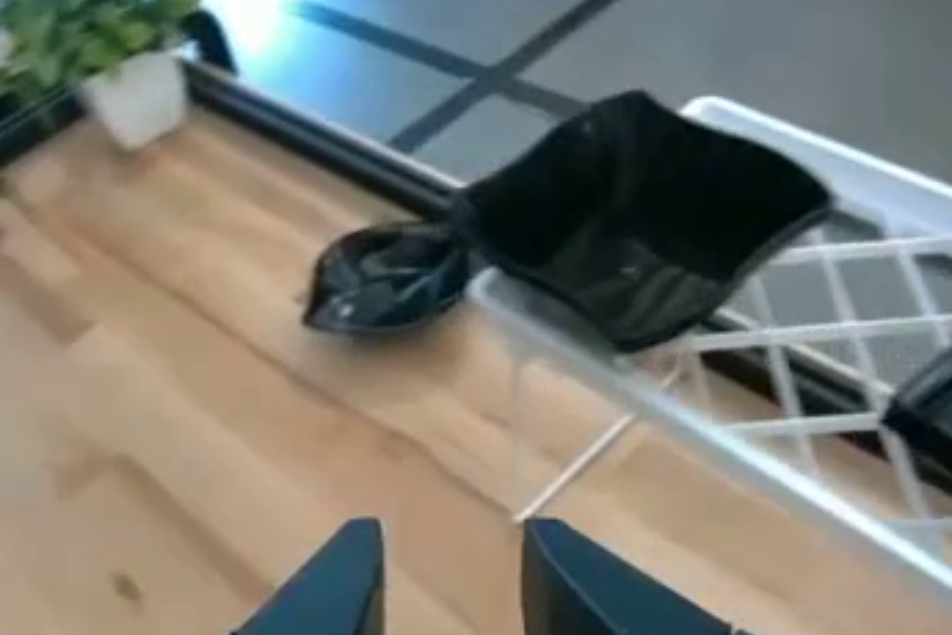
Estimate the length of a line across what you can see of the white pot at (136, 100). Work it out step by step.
True size ≈ 6.6 cm
Edge pixels: (100, 120), (184, 78)
Size in pixels = √((184 − 100)² + (120 − 78)²) = 94 px
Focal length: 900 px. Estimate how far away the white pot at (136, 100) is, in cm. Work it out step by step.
Distance from the camera = focal length × true size / size in pixels = 900 × 6.6 / 94 = 63.2 cm
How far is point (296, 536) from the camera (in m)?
0.434
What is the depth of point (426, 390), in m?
0.479
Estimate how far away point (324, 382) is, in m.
0.492
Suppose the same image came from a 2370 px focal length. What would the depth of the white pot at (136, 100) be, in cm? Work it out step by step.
Distance from the camera = focal length × true size / size in pixels = 2370 × 6.6 / 94 = 166.4 cm
